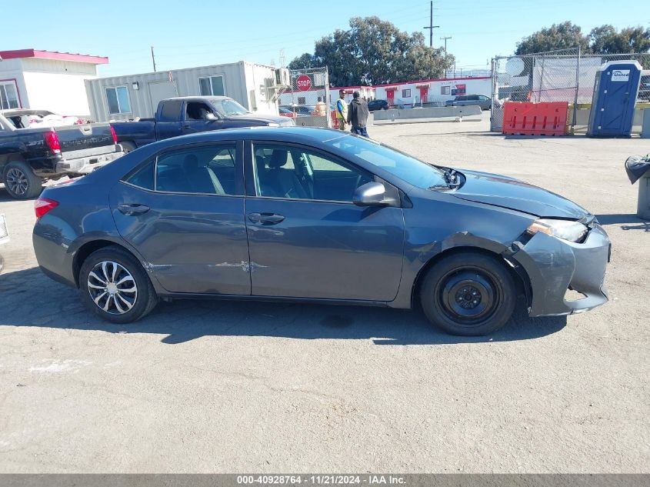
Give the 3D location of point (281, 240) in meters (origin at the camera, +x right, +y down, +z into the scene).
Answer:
(-0.35, -0.02, 4.16)

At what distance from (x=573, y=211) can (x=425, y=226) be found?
4.22 ft

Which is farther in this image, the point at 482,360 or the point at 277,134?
the point at 277,134

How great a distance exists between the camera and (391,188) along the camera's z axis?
405 centimetres

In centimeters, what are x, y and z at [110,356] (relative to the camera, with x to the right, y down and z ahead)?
(-168, 89, 415)

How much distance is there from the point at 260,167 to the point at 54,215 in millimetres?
1987

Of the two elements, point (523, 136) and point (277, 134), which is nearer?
point (277, 134)

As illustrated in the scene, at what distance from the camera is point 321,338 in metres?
4.24

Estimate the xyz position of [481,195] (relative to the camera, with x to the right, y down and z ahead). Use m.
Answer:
(1.23, -0.38, 4.16)

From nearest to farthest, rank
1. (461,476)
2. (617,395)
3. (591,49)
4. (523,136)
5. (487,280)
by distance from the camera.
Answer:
(461,476), (617,395), (487,280), (523,136), (591,49)

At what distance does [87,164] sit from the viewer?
36.0 feet

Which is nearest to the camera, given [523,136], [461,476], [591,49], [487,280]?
[461,476]

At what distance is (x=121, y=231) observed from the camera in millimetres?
4508

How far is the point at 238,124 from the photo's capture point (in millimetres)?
13258

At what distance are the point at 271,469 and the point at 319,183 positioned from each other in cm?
228

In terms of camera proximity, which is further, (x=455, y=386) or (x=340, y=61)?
(x=340, y=61)

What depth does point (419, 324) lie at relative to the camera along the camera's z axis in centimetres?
439

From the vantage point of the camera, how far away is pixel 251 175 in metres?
4.33

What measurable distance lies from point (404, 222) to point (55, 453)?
8.85 feet

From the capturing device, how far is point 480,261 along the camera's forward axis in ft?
12.8

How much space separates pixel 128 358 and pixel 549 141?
17.4m

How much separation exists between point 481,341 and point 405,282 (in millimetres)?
731

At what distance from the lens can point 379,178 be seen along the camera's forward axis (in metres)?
4.09
